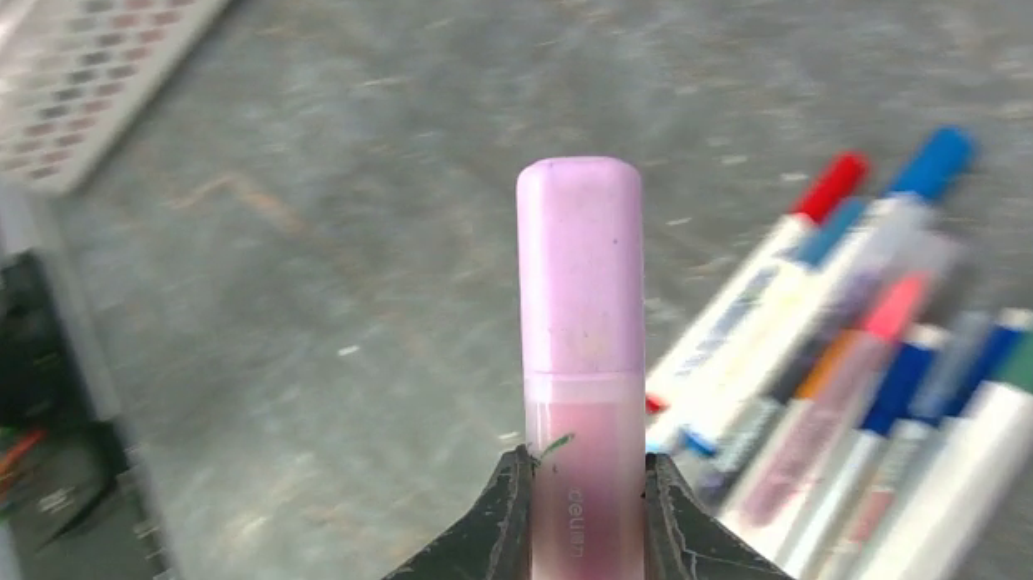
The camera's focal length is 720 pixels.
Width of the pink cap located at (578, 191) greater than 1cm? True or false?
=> true
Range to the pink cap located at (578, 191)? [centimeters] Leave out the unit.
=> 13.1
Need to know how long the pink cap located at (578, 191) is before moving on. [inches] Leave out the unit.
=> 1.6
